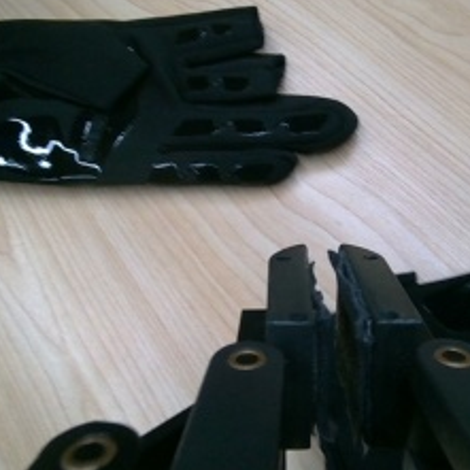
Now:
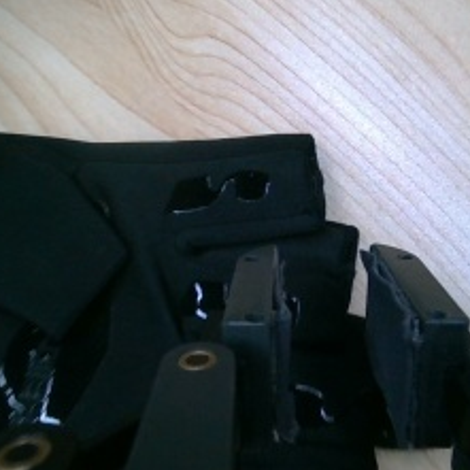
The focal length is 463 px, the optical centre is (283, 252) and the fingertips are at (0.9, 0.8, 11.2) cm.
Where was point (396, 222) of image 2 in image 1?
[309, 56]
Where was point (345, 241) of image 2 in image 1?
[276, 60]
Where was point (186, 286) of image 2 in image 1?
[185, 79]
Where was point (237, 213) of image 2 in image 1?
[213, 43]
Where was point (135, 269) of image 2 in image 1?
[154, 73]
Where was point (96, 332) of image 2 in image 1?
[132, 112]
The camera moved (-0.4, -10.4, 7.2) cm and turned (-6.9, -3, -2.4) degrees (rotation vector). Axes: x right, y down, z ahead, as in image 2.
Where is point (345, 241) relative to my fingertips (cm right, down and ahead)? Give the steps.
Same point in image 1: (276, 60)
Lens distortion: small
Without the rotation = (276, 60) rotated by (6.9, 3, 2.4) degrees = (310, -9)
Parallax in y = -9 - 241 = -250 px
Pixels from centre = -9 - 252 = -261 px
Depth = (focal length * move down - pixels from centre * move ahead) / parallax = (463 * (-10.4) - (-261) * 7.2) / (-250) = (-4815.2 - (-1879.2)) / (-250) = -2936 / (-250) = 11.7 cm
Right of the camera = (x - centre x) * depth / focal length = (345 - 283) * 11.7 / 463 = 1.6 cm
Down from the camera = (y - centre y) * depth / focal length = (241 - 252) * 11.7 / 463 = -0.3 cm
Offset = (right, down, depth) - fingertips = (1.6, -0.3, 11.7) - (0.9, 0.8, 11.2) = (0.7, -1.1, 0.5) cm
Between the fingers? maybe
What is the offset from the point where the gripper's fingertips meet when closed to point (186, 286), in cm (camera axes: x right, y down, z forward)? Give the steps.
Same point in image 1: (185, 79)
Lens distortion: small
Without the rotation = (185, 79) rotated by (6.9, 3, 2.4) degrees = (214, 10)
Parallax in y = 10 - 286 = -276 px
Pixels from centre = 10 - 252 = -242 px
Depth = (focal length * move down - pixels from centre * move ahead) / parallax = (463 * (-10.4) - (-242) * 7.2) / (-276) = (-4815.2 - (-1742.4)) / (-276) = -3072.8 / (-276) = 11.1 cm
Right of the camera = (x - centre x) * depth / focal length = (186 - 283) * 11.1 / 463 = -2.3 cm
Down from the camera = (y - centre y) * depth / focal length = (286 - 252) * 11.1 / 463 = 0.8 cm
Offset = (right, down, depth) - fingertips = (-2.3, 0.8, 11.1) - (0.9, 0.8, 11.2) = (-3.2, 0.0, -0.1) cm
Between the fingers? maybe
